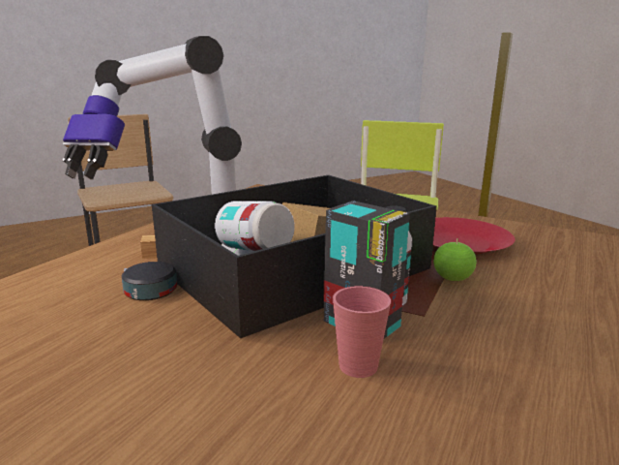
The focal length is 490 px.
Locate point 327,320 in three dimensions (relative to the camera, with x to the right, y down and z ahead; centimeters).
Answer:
(2.6, 12.7, 71.0)

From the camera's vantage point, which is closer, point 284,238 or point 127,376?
point 127,376

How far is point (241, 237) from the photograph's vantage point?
75.5 centimetres

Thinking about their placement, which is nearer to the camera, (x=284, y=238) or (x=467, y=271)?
(x=284, y=238)

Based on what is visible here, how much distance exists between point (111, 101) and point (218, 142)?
0.830ft

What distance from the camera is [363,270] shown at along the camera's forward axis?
643 mm

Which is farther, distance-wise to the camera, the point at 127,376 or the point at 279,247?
the point at 279,247

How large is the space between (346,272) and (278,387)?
178 millimetres

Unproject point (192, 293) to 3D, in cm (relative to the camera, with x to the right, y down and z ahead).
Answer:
(-18.5, 9.6, 77.7)

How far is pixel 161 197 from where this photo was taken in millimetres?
2590

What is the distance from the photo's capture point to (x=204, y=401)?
547 mm

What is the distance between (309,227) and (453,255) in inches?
9.64

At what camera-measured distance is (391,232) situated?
619 millimetres

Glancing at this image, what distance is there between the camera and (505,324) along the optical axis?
0.713 metres

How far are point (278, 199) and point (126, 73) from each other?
0.459m

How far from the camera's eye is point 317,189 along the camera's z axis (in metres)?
1.068

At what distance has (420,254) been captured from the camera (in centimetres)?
86.6
